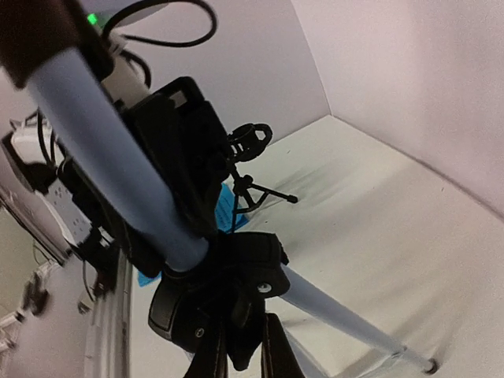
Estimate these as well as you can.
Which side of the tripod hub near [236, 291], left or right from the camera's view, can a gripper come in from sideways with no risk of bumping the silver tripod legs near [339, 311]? Left
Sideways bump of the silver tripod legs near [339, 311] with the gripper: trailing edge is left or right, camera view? Left
